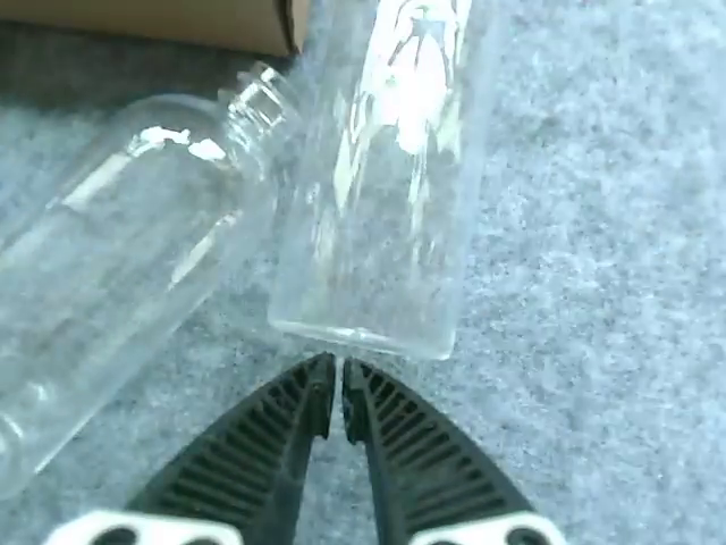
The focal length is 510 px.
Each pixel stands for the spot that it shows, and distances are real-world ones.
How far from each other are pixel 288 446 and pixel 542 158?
0.339 ft

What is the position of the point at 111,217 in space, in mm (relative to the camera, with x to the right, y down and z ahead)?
(-71, -15, 138)

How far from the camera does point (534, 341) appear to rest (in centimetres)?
13.7

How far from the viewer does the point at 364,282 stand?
0.454 ft

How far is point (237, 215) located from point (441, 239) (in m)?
0.056

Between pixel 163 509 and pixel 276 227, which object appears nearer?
pixel 163 509

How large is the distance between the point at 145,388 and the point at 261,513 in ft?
0.229

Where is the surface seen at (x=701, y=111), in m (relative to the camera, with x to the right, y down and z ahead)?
(0.094, -0.046, 0.147)

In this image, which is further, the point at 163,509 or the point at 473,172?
the point at 473,172

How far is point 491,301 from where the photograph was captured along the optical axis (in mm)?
139

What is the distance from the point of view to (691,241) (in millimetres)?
142

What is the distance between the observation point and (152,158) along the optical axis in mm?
141

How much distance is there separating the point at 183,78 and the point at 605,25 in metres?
0.123

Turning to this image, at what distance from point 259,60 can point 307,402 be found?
0.098 meters

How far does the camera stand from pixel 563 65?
0.487 ft

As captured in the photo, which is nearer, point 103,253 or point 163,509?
point 163,509

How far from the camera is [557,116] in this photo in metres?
0.146

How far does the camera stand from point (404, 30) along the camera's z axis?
5.86 inches

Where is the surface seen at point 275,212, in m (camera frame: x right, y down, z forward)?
(-0.028, -0.017, 0.140)

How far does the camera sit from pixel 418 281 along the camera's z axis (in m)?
0.139

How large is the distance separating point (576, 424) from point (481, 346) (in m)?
0.032
